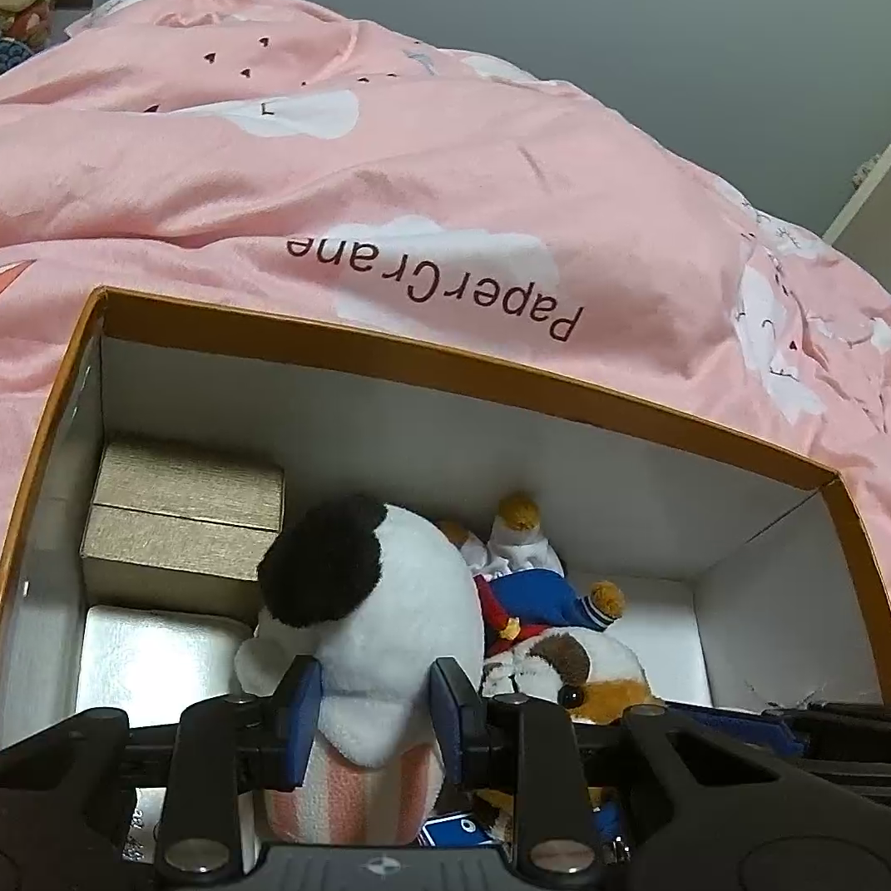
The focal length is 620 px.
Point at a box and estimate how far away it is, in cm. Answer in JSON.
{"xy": [182, 524], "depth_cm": 17.1}
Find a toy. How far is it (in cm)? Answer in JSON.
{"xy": [363, 585], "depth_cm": 15.5}
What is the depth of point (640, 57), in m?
1.250
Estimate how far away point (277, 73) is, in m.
0.461
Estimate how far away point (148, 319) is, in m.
0.145
